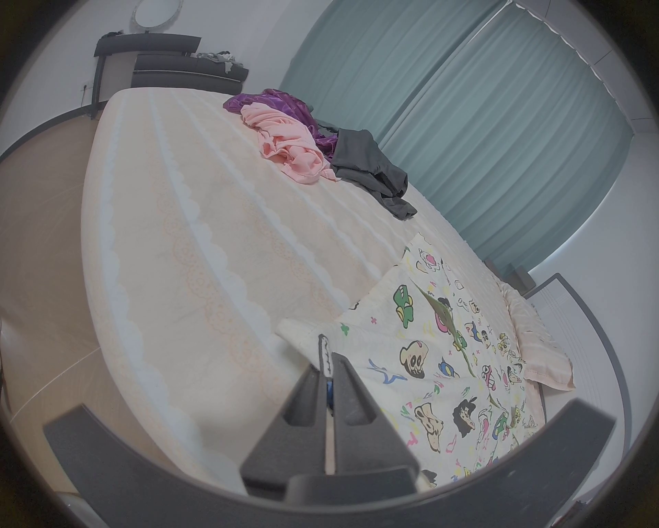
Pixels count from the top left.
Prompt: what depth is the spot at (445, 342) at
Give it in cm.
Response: 19.6 cm.

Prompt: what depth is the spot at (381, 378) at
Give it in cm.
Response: 11.4 cm.

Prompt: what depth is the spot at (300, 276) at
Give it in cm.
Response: 15.7 cm.

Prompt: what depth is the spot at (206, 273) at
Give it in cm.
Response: 11.3 cm.

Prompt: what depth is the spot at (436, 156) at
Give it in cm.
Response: 116.7 cm.

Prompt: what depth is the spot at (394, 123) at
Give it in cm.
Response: 121.8 cm.

